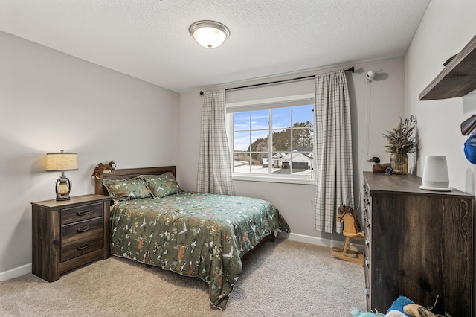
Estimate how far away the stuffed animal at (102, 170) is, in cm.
324.8
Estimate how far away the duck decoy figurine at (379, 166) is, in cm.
235.5
